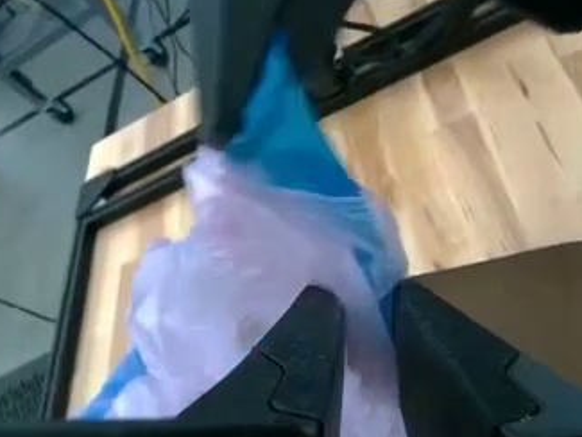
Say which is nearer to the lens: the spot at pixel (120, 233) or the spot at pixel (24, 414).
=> The closer one is the spot at pixel (120, 233).
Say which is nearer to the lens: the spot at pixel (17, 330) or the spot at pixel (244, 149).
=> The closer one is the spot at pixel (244, 149).
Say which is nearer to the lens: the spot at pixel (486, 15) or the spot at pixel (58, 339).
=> The closer one is the spot at pixel (486, 15).
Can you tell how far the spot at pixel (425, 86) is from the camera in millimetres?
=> 601 mm from the camera.
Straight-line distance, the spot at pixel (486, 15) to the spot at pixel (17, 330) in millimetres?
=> My estimate is 2122 mm.
